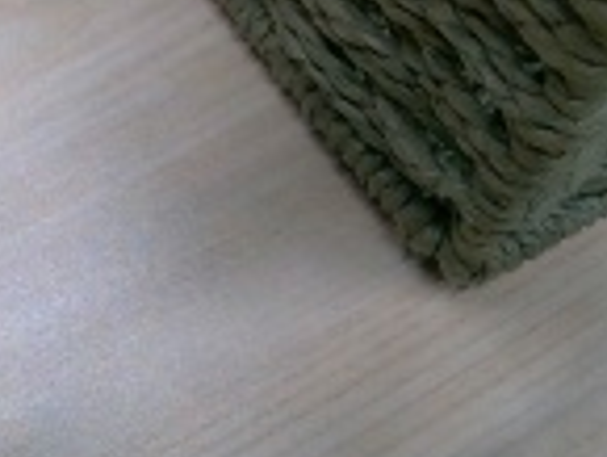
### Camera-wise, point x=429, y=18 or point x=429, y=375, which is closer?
Point x=429, y=18

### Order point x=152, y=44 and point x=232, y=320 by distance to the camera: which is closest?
Point x=232, y=320

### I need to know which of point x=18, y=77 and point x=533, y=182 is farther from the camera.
Point x=18, y=77

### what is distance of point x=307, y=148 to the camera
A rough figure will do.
Around 148 millimeters

